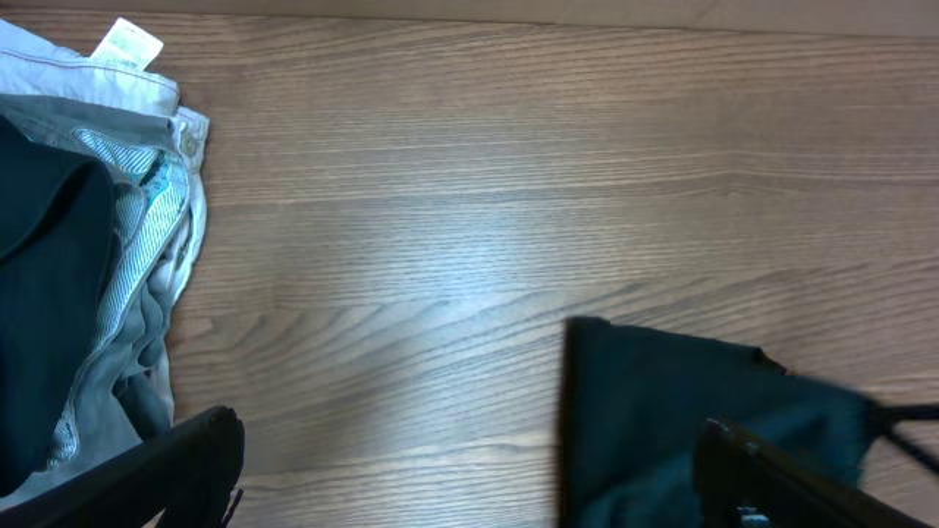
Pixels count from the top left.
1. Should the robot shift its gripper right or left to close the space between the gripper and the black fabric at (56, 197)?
Left
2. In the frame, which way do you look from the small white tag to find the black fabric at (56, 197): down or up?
Down
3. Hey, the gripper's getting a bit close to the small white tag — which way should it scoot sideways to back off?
Right
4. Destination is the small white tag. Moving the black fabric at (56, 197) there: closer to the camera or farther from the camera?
Farther
